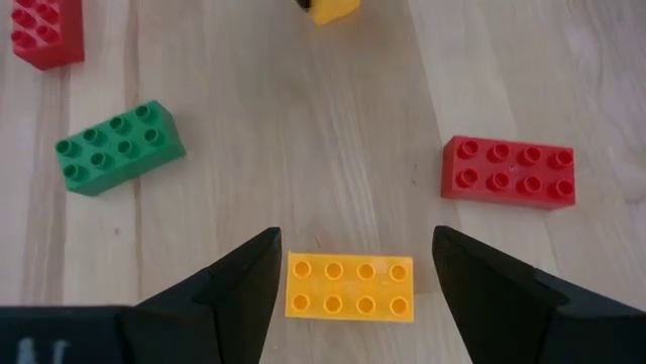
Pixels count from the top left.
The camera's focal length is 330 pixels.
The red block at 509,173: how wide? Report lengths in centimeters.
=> 3.2 cm wide.
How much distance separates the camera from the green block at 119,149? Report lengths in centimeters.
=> 18.2 cm.
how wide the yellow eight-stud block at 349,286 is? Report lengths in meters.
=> Just about 0.031 m.
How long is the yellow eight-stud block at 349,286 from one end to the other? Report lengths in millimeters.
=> About 62 mm, I think.
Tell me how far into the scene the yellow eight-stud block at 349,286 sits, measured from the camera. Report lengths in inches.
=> I'd say 6.3 in.
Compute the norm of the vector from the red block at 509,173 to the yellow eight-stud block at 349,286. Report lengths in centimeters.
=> I'd say 10.3 cm.
